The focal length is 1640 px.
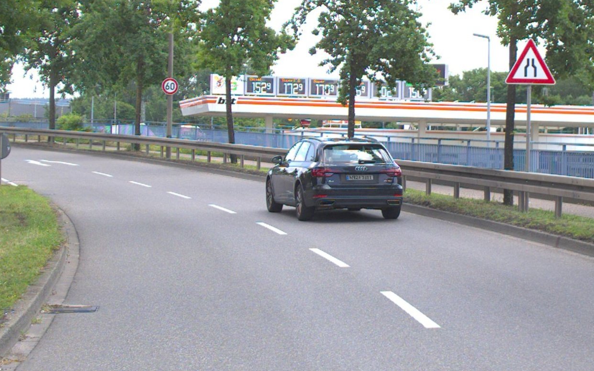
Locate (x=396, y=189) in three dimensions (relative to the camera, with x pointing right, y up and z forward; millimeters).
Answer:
(1632, -66, 26962)

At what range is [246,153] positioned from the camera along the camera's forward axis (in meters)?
52.4

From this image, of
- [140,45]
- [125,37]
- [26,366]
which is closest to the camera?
[26,366]

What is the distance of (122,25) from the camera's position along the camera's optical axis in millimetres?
64147

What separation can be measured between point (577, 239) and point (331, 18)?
65.1 feet

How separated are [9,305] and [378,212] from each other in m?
16.4

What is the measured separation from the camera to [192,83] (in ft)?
193

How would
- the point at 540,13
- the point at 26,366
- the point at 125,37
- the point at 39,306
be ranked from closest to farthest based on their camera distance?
the point at 26,366 < the point at 39,306 < the point at 540,13 < the point at 125,37

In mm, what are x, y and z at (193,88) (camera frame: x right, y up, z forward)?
(-3742, 3484, 59056)

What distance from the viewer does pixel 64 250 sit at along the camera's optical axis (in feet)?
62.7

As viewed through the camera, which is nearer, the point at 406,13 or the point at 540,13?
the point at 540,13

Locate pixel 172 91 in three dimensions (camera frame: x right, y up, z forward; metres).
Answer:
(-4.83, 3.62, 63.67)

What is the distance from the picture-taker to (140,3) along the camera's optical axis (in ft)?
207

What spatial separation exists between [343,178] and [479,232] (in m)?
3.71

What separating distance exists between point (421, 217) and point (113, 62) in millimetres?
48306

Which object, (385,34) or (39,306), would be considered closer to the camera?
(39,306)

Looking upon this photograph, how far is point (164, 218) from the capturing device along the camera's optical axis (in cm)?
2756

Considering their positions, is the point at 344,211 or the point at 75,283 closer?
the point at 75,283

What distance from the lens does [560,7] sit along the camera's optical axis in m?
27.1

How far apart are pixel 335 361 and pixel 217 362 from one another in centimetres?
79

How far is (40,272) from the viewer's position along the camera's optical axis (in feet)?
53.2

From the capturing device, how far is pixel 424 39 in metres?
38.8

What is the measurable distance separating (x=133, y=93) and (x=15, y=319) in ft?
177
